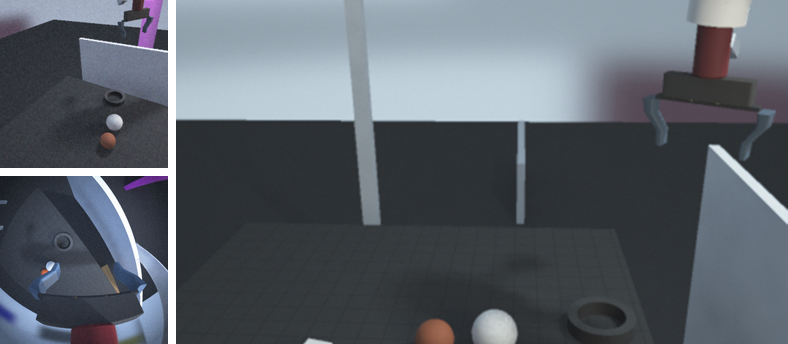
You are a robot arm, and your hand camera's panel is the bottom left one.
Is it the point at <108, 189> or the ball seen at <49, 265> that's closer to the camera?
The point at <108, 189>.
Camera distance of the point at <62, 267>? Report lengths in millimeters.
515 mm.
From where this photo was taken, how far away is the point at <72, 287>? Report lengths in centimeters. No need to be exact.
62 cm.
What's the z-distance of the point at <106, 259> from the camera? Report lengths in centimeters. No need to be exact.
150 cm.
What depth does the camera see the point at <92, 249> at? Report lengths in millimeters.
1385 mm.
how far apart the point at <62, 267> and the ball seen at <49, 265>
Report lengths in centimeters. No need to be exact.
10 cm.
